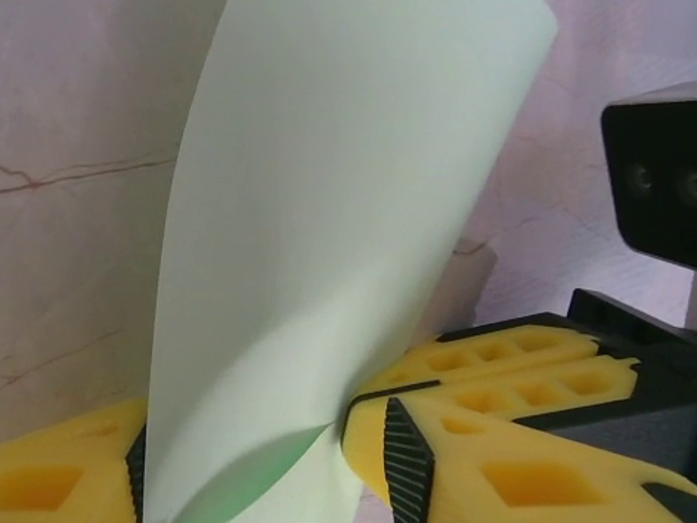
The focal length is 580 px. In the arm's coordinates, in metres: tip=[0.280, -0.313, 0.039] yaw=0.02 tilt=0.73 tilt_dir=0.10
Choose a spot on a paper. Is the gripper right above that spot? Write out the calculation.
Paper: at (343, 178)
Where the gripper would land: (229, 386)
Gap right in the image ≈ 0.032 m
Gap up in the image ≈ 0.030 m
Image right, in the arm's axes = (cos(yaw), sin(yaw)) = (cos(0.02), sin(0.02)) = (1.000, 0.020)
Image up, in the arm's axes = (-sin(yaw), cos(yaw)) = (-0.020, 1.000)
Move = gap right · image right + gap up · image up = 0.032 · (1.000, 0.020) + 0.030 · (-0.020, 1.000) = (0.031, 0.031) m
Target = tip + move = (0.280, -0.313) + (0.031, 0.031) = (0.311, -0.282) m
Distance to move = √(0.031² + 0.031²) = 0.044 m
Lined up (within 0.02 m)? 0.044 ≥ 0.02, so no
